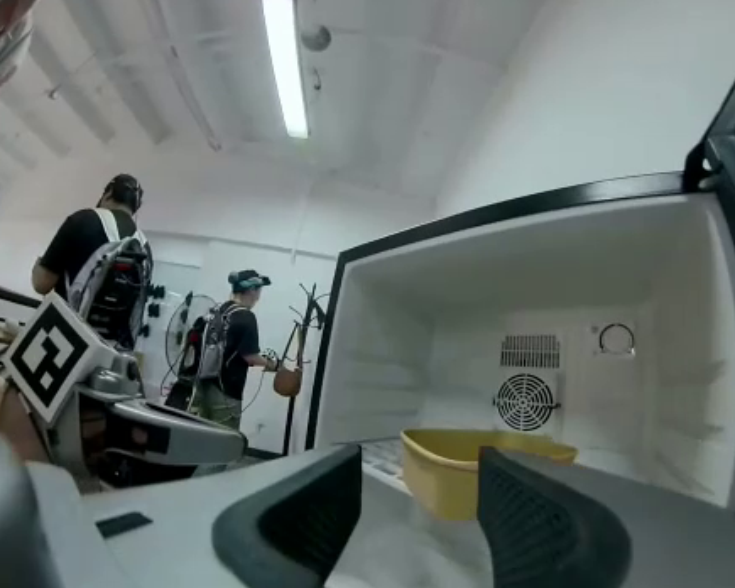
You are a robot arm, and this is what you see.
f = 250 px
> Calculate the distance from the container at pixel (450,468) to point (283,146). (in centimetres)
350 centimetres
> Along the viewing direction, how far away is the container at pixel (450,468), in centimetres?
14 centimetres
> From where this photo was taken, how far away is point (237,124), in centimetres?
266 centimetres
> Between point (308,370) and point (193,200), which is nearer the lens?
point (308,370)
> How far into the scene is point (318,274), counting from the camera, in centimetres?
280 centimetres
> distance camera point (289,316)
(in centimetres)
267 centimetres
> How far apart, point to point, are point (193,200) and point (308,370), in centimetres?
255 centimetres
